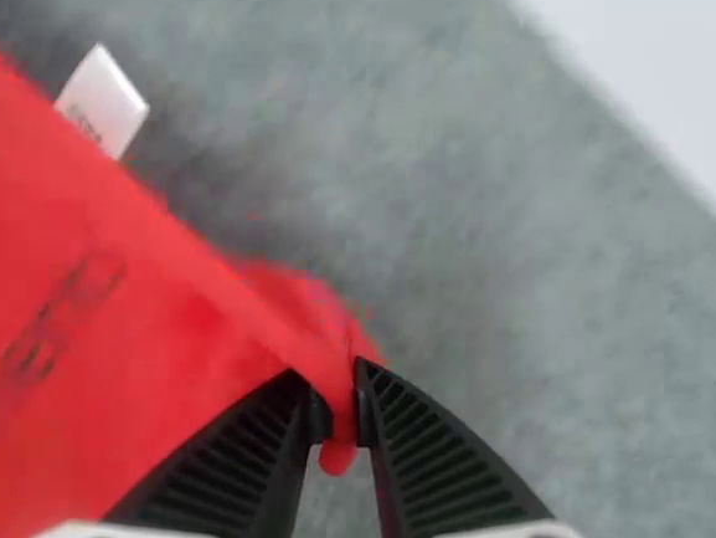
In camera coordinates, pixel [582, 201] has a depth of 26.9 cm.
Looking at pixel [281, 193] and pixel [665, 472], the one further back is pixel [665, 472].
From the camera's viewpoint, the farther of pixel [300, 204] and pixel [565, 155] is pixel [565, 155].
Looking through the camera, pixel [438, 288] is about 22.8 cm away.
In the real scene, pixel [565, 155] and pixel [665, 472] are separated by 17.1 cm, point to point.
